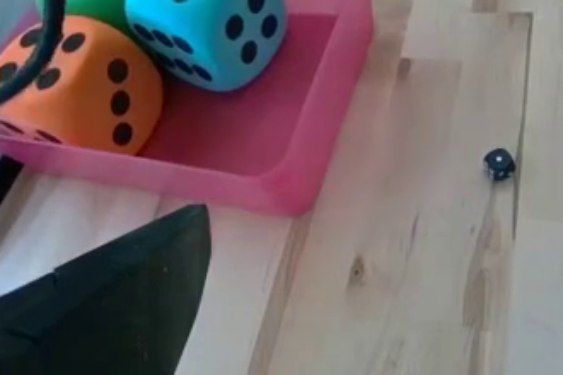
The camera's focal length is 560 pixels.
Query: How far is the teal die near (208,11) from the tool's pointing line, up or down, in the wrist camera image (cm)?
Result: 0.6 centimeters up
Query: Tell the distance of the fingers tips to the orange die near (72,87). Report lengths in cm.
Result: 29.0 centimeters
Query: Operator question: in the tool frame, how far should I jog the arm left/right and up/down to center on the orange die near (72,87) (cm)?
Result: 18.3 centimeters to the left, 3.5 centimeters down
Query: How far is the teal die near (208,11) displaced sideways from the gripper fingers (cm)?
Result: 10.5 centimeters to the left
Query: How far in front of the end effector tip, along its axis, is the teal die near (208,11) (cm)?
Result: 25.6 centimeters
